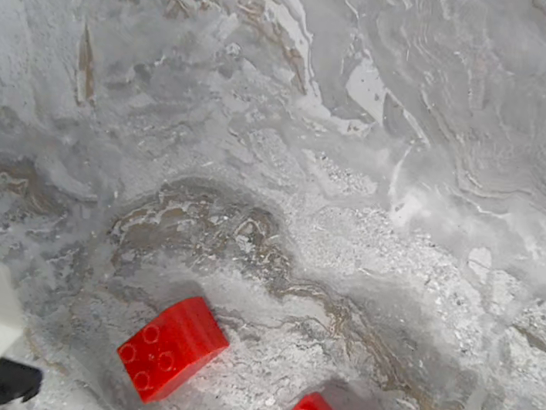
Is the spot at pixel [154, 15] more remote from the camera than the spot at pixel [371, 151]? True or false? True.
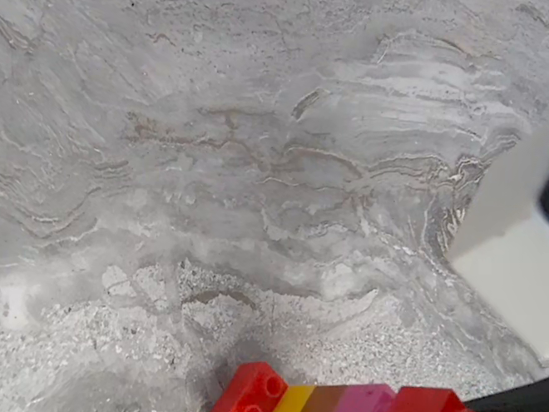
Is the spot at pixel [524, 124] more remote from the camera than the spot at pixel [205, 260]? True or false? True.
